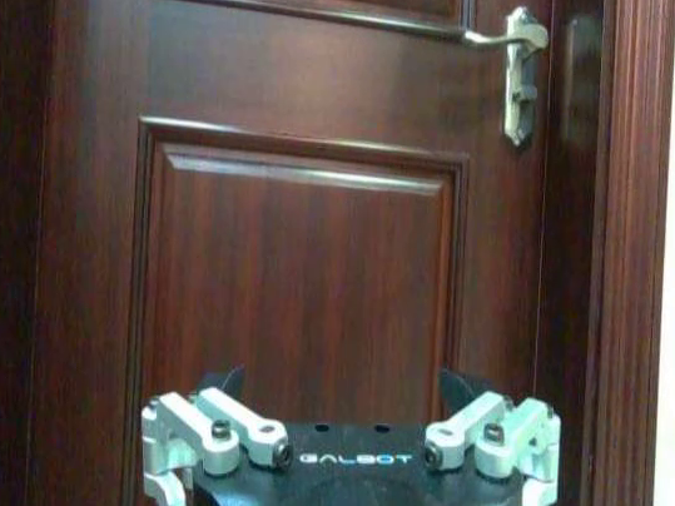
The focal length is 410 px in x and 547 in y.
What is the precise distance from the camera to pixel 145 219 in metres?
0.515

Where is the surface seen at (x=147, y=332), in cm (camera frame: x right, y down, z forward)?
(-24.6, 7.7, 51.6)

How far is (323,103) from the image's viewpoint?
1.802 ft

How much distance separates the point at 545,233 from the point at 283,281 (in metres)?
0.375

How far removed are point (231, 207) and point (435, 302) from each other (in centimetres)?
29.8

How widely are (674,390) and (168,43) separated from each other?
0.688 meters

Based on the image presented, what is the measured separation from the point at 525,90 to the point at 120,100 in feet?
1.792

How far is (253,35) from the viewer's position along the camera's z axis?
1.751ft

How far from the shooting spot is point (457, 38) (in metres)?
0.578

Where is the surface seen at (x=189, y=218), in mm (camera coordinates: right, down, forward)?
(-194, -34, 524)

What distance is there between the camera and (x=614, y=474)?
487 mm

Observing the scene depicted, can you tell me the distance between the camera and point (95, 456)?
1.665 ft

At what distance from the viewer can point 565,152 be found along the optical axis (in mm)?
559

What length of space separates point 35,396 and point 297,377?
1.075 feet

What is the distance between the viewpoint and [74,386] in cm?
50.2

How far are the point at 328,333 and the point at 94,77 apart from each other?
0.393 metres

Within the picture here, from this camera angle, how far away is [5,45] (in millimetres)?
418

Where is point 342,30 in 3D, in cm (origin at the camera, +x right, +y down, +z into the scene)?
(0.6, -22.8, 55.2)
